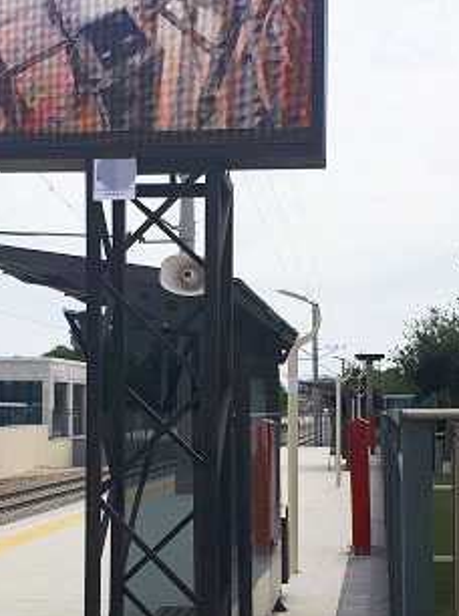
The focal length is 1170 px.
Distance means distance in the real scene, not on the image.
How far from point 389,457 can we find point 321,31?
6.37 meters

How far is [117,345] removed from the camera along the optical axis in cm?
501

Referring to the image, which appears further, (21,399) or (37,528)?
(21,399)

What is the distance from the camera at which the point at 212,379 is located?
445 cm

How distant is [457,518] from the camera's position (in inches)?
154

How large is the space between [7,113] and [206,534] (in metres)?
1.77

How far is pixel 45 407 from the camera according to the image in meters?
53.6

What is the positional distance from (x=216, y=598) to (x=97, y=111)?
190 cm

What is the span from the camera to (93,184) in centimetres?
449

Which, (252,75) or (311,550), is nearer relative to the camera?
(252,75)

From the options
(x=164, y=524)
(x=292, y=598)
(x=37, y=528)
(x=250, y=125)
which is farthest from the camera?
(x=37, y=528)

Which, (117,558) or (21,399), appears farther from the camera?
(21,399)

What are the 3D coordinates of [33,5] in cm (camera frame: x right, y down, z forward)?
(-75, -115, 454)

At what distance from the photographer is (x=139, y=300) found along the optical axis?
7.90 meters

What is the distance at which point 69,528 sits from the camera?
21424 mm

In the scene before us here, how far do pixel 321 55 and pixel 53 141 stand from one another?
1059mm

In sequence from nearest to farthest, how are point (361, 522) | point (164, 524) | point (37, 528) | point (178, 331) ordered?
point (178, 331) < point (164, 524) < point (361, 522) < point (37, 528)

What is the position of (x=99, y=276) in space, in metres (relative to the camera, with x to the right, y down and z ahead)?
(-0.49, -0.12, 4.46)

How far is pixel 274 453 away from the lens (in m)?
11.5

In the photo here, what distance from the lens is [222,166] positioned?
4.54 meters

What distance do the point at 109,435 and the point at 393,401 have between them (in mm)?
13307

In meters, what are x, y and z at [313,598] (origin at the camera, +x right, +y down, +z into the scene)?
(0.98, 3.43, 13.52)

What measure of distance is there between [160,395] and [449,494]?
4216 millimetres
